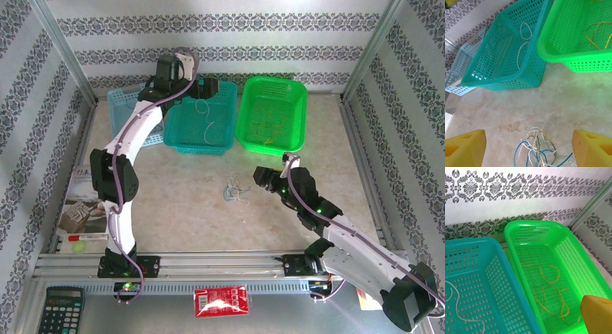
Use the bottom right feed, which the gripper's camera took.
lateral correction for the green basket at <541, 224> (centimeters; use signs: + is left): -10.0
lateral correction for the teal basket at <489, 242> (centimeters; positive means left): 5.7
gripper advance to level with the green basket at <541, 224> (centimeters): 39.4
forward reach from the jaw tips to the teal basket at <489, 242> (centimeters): 24.7
